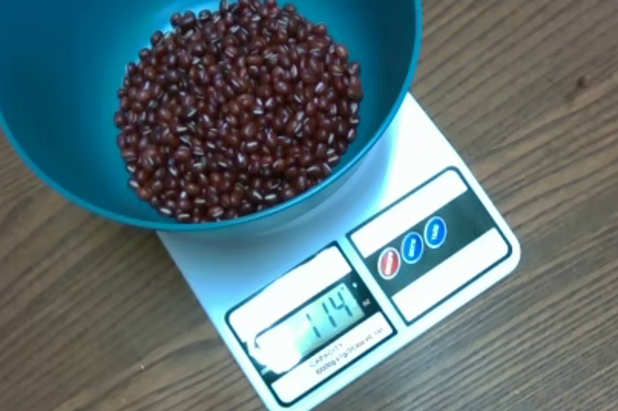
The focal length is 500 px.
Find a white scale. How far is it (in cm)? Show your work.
Position in the image: (319, 292)
Endpoints: (218, 332), (469, 171)
Apparent size = √((469 - 218)² + (332 - 171)²) = 298 px
Real size ≈ 15.2 cm
Depth = focal length × real size / apparent size = 500 × 15.2 / 298 = 25.5 cm
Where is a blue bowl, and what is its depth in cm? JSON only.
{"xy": [60, 43], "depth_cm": 21.9}
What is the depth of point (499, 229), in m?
0.255
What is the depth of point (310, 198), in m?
0.178
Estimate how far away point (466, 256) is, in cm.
25.3
